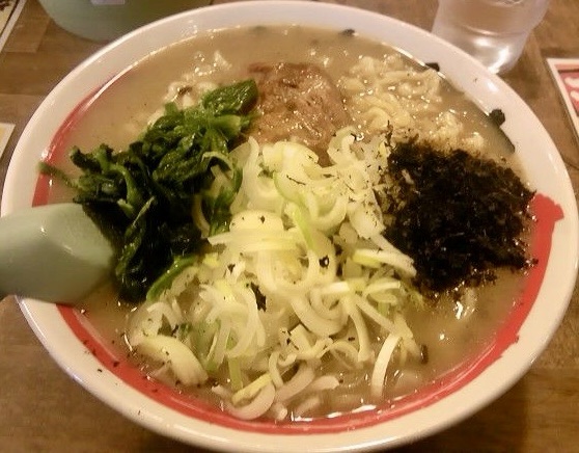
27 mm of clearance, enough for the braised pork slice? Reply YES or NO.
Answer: NO
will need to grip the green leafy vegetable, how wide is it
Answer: 56 mm
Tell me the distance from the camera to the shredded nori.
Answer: 355 mm
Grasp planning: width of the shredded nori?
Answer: 64 mm
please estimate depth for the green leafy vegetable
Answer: 361 mm
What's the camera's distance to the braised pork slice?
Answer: 408 mm
